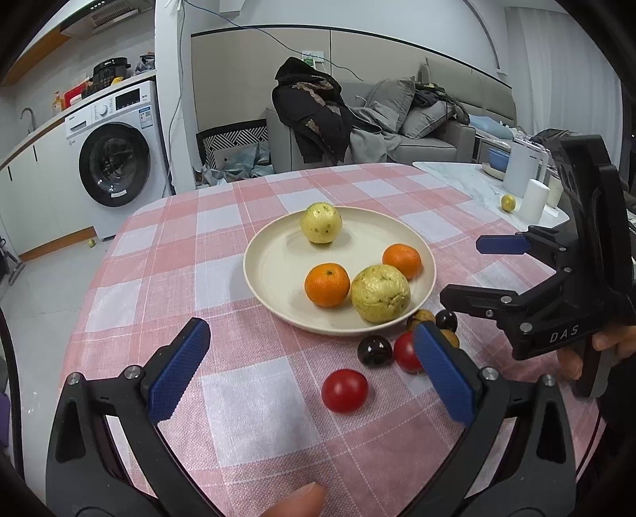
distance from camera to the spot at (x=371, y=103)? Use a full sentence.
Along the camera's viewing axis, the spot at (x=371, y=103) is 55.7 inches out.

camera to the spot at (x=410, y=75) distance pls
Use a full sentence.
The estimated depth of the spot at (x=410, y=75) from the camera is 66.2 inches.

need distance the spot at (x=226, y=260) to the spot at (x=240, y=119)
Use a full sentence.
The real-world distance between the spot at (x=226, y=260) and the spot at (x=240, y=119) is approximately 66.1 inches.

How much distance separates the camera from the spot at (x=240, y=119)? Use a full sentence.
The spot at (x=240, y=119) appears at a camera distance of 62.4 inches.

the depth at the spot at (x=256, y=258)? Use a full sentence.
In camera coordinates, the spot at (x=256, y=258) has a depth of 10.1 inches.

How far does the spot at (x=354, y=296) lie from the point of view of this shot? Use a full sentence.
The camera sees the spot at (x=354, y=296) at a depth of 7.4 inches.

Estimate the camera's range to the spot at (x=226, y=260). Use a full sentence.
The spot at (x=226, y=260) lies at roughly 11.1 inches from the camera.

